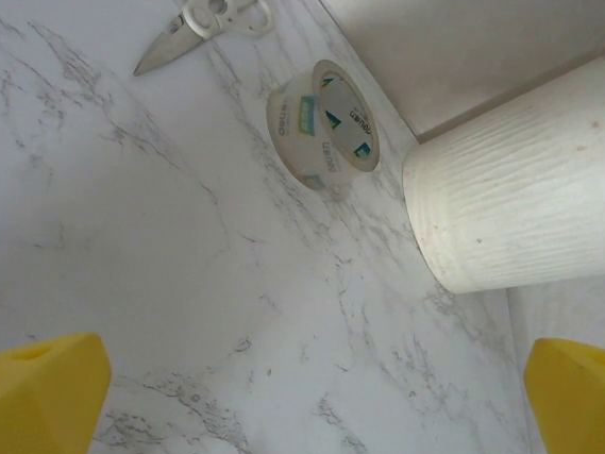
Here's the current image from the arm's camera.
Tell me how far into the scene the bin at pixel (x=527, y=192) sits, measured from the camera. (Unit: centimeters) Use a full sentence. The camera is separated from the bin at pixel (x=527, y=192) by 43 centimeters.
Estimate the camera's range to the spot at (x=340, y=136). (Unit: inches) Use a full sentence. The spot at (x=340, y=136) lies at roughly 16 inches from the camera.
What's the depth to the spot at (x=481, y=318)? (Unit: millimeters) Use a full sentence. The spot at (x=481, y=318) lies at roughly 646 millimeters from the camera.
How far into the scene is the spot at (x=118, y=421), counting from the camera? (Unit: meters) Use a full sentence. In this image, the depth of the spot at (x=118, y=421) is roughly 0.19 meters.
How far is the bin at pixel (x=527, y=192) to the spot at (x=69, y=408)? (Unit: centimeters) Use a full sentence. distance from the bin at pixel (x=527, y=192) to the spot at (x=69, y=408) is roughly 46 centimeters
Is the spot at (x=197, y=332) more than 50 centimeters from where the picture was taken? no
